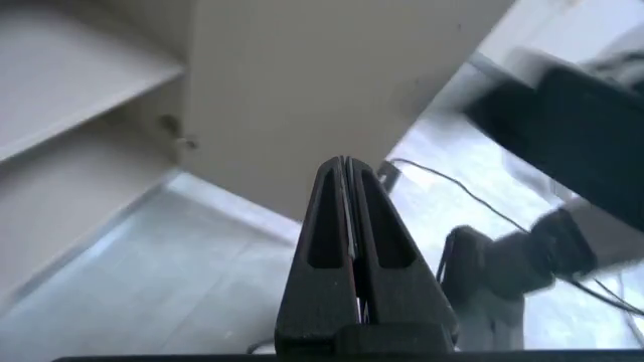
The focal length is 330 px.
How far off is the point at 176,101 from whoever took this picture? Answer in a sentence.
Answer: The camera is separated from the point at 176,101 by 24 inches.
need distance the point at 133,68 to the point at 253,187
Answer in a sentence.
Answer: Taking depth into account, the point at 133,68 and the point at 253,187 are 13 inches apart.
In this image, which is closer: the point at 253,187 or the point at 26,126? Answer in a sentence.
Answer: The nearer to the camera, of the point at 253,187 and the point at 26,126, is the point at 26,126.
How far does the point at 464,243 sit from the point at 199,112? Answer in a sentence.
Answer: Going straight from the point at 199,112 to the point at 464,243 covers 21 inches.
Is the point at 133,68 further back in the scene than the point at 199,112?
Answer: no
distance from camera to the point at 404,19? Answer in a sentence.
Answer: Along the camera's viewing axis, the point at 404,19 is 16 inches out.
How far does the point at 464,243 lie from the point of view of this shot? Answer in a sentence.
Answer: From the lens, the point at 464,243 is about 22 inches away.
